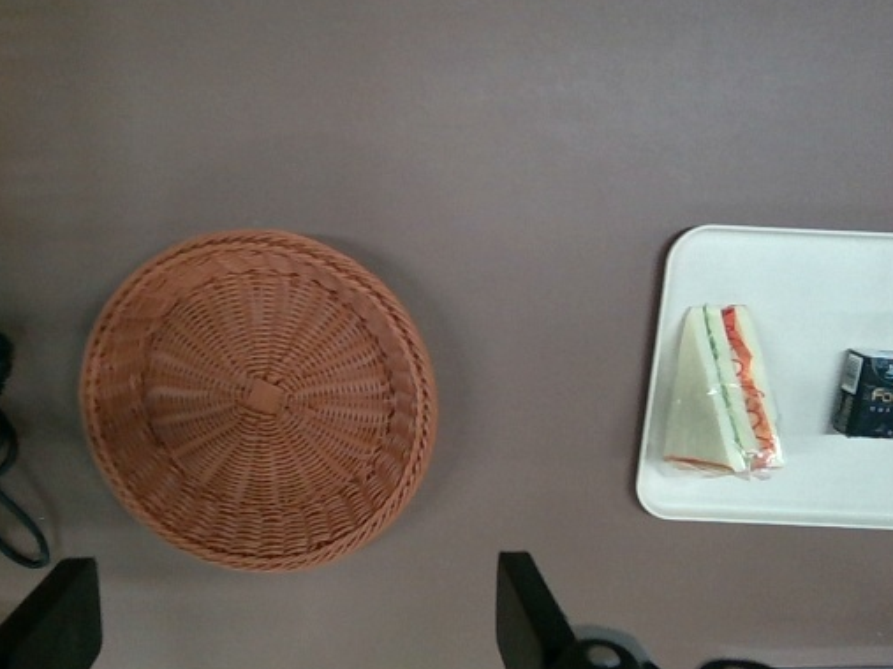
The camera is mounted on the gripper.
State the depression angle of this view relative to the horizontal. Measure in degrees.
77
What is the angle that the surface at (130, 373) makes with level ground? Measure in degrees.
55
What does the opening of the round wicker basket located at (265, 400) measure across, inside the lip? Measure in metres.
0.273
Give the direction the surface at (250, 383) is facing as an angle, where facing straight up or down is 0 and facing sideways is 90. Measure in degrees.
4
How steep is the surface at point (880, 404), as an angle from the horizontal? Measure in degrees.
3
